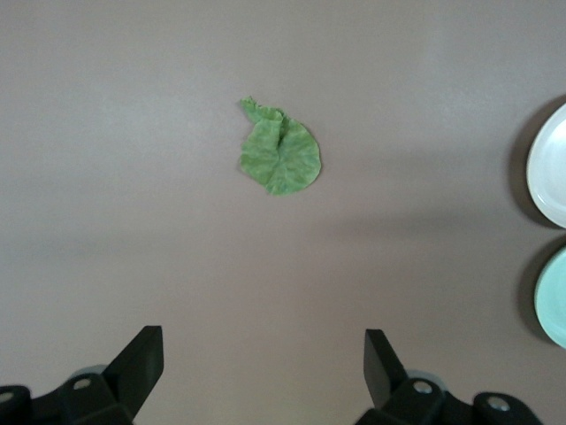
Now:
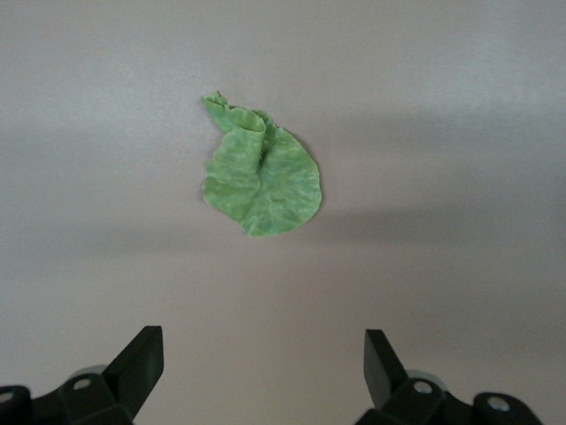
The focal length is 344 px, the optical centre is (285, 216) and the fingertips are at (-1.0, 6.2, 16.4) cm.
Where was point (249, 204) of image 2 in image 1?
[272, 171]
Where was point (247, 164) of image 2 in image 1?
[270, 143]
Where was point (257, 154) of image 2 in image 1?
[277, 136]
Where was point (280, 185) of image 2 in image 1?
[292, 158]
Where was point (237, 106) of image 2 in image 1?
[263, 105]
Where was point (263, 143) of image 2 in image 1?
[280, 130]
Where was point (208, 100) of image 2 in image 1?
[244, 101]
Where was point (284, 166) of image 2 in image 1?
[295, 144]
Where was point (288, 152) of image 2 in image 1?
[298, 134]
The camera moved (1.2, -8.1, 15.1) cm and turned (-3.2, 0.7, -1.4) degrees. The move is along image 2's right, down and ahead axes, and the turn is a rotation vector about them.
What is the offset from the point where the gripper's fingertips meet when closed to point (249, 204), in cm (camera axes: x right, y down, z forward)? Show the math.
In image 1: (272, 171)
Lens distortion: small
Without the rotation = (272, 171) rotated by (3.2, -0.7, 1.4) degrees = (269, 151)
Parallax in y = 151 - 204 = -53 px
Pixels from centre = 151 - 216 = -65 px
Depth = (focal length × move down - pixels from centre × move ahead) / parallax = (344 × (-8.1) - (-65) × 15.1) / (-53) = (-2786.4 - (-981.5)) / (-53) = -1804.9 / (-53) = 34.1 cm
Right of the camera = (x - centre x) × depth / focal length = (249 - 285) × 34.1 / 344 = -3.6 cm
Down from the camera = (y - centre y) × depth / focal length = (204 - 216) × 34.1 / 344 = -1.2 cm
From the fingertips = (right, down, depth) - fingertips = (-3.6, -1.2, 34.1) - (-1.0, 6.2, 16.4) = (-2.6, -7.4, 17.7) cm
Would closing now pinch that exact spot? no
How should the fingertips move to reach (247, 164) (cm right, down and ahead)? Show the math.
In image 1: (270, 143)
Lens distortion: small
Without the rotation = (270, 143) rotated by (3.2, -0.7, 1.4) degrees = (268, 122)
Parallax in y = 122 - 164 = -42 px
Pixels from centre = 122 - 216 = -94 px
Depth = (focal length × move down - pixels from centre × move ahead) / parallax = (344 × (-8.1) - (-94) × 15.1) / (-42) = (-2786.4 - (-1419.4)) / (-42) = -1367 / (-42) = 32.5 cm
Right of the camera = (x - centre x) × depth / focal length = (247 - 285) × 32.5 / 344 = -3.6 cm
Down from the camera = (y - centre y) × depth / focal length = (164 - 216) × 32.5 / 344 = -4.9 cm
From the fingertips = (right, down, depth) - fingertips = (-3.6, -4.9, 32.5) - (-1.0, 6.2, 16.4) = (-2.6, -11.1, 16.1) cm
Would closing now pinch that exact spot? no
